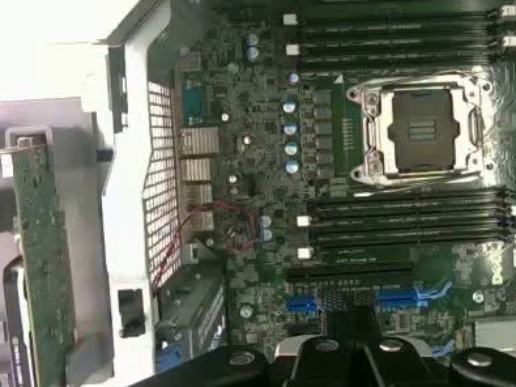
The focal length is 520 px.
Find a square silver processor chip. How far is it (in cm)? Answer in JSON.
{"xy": [423, 123], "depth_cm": 35.9}
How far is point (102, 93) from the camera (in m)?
0.22
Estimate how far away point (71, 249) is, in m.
0.37
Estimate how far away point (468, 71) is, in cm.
35.8
